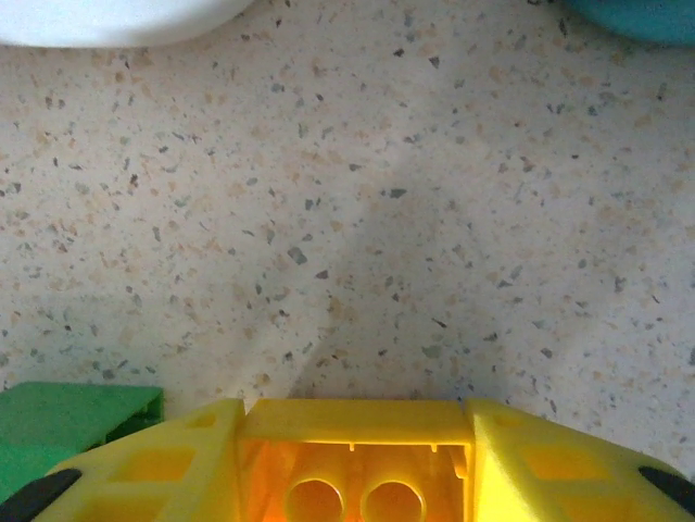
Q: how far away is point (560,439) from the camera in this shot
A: approx. 7.1 centimetres
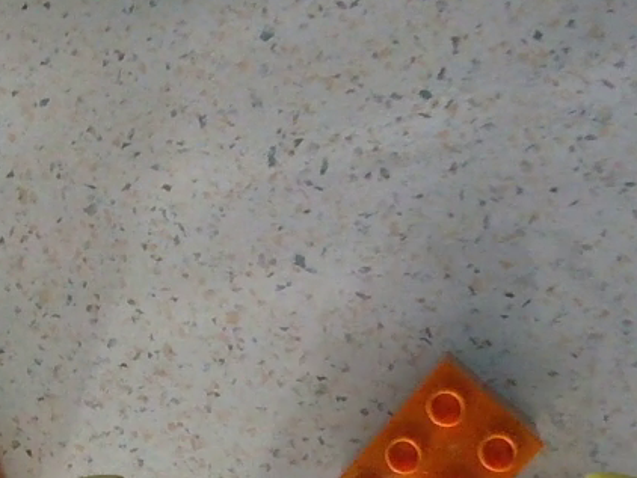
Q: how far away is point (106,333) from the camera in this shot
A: approx. 18.9 centimetres
